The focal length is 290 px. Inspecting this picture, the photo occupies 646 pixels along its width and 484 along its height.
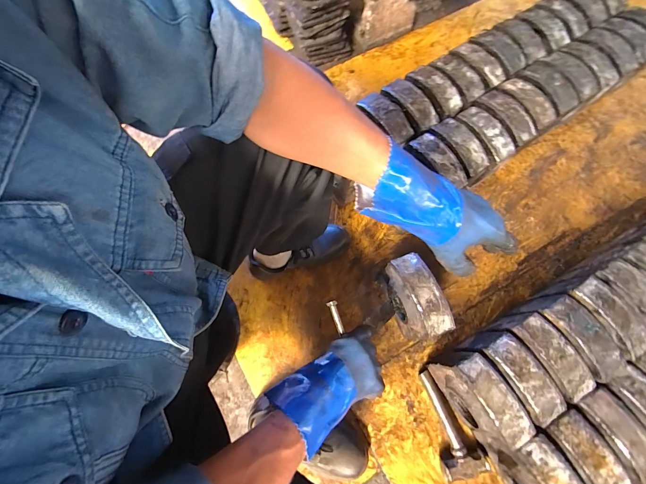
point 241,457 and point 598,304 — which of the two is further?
point 598,304

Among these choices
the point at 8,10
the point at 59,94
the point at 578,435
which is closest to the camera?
the point at 8,10

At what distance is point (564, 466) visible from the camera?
50.7 cm

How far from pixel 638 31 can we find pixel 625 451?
1015 mm

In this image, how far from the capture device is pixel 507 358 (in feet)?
1.851

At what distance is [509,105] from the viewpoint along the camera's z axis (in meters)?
0.732

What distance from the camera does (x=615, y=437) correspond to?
1.697 feet

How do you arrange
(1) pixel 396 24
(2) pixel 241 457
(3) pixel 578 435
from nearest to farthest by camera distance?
(2) pixel 241 457 → (3) pixel 578 435 → (1) pixel 396 24

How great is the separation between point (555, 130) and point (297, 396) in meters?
1.110

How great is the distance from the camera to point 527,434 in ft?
1.735

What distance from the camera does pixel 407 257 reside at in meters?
0.651

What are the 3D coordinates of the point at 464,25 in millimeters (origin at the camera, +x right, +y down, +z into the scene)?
(535, -816, 1086)

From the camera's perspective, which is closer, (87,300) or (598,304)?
(87,300)

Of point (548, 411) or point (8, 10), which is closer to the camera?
point (8, 10)

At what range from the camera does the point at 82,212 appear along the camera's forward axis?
7.98 inches

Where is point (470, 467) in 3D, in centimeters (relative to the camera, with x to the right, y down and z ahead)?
(32.3, 49.4, 63.2)

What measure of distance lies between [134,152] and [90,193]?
0.215 feet

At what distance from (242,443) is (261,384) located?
1.363ft

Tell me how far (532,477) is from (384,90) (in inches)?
35.21

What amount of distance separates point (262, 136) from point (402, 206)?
0.177 m

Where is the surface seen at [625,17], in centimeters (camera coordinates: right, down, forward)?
(84.6, -62.9, 80.5)

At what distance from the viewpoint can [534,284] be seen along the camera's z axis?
793 millimetres

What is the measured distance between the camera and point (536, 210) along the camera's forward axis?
86.1cm
